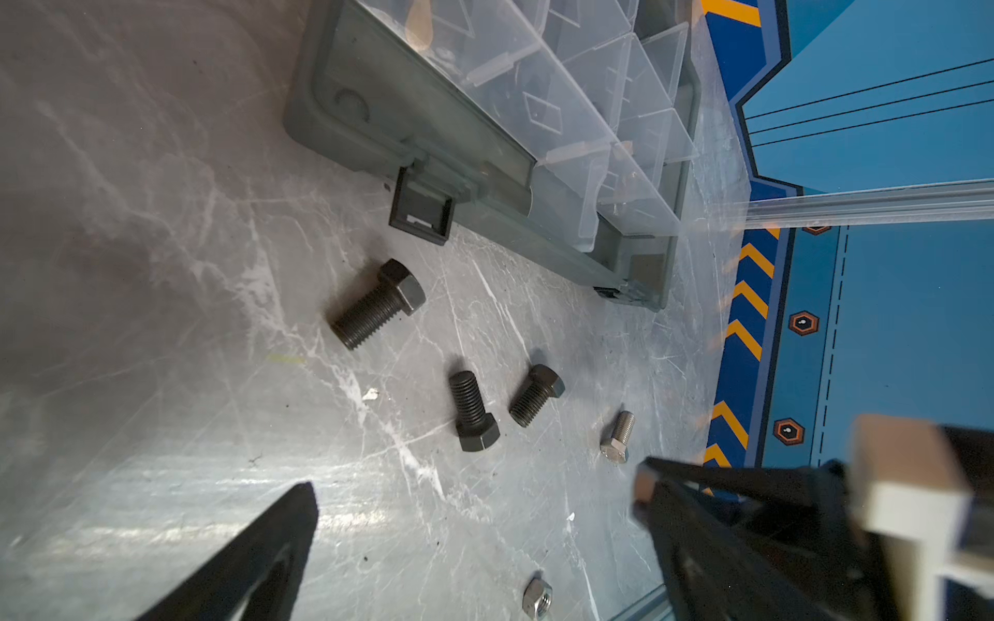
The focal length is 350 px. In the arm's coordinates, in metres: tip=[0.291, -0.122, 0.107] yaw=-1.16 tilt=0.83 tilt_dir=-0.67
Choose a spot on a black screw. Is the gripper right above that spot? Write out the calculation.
Black screw: pixel (398, 294)
Where the gripper would land: (338, 404)
Offset right in the image ≈ 0.019 m
Offset up in the image ≈ 0.048 m
Image right, in the arm's axes = (cos(yaw), sin(yaw)) = (cos(-1.16), sin(-1.16)) = (0.399, -0.917)
Image up, in the arm's axes = (-sin(yaw), cos(yaw)) = (0.917, 0.399)
Move = offset right × image right + offset up × image up = 0.019 × (0.399, -0.917) + 0.048 × (0.917, 0.399) = (0.052, 0.002) m
Target = tip + move = (0.291, -0.122) + (0.052, 0.002) = (0.343, -0.120) m
Distance to move = √(0.052² + 0.002²) = 0.052 m
Lined up (within 0.02 m)? 0.052 ≥ 0.02, so no
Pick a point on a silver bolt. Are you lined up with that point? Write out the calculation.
Silver bolt: pixel (616, 445)
Where the gripper would land: (338, 404)
Offset right in the image ≈ 0.255 m
Offset up in the image ≈ -0.105 m
Image right, in the arm's axes = (cos(yaw), sin(yaw)) = (cos(-1.16), sin(-1.16)) = (0.399, -0.917)
Image up, in the arm's axes = (-sin(yaw), cos(yaw)) = (0.917, 0.399)
Move = offset right × image right + offset up × image up = 0.255 × (0.399, -0.917) + (-0.105) × (0.917, 0.399) = (0.005, -0.276) m
Target = tip + move = (0.291, -0.122) + (0.005, -0.276) = (0.296, -0.398) m
Distance to move = √(0.005² + (-0.276)²) = 0.276 m
Lined up (within 0.02 m)? 0.276 ≥ 0.02, so no
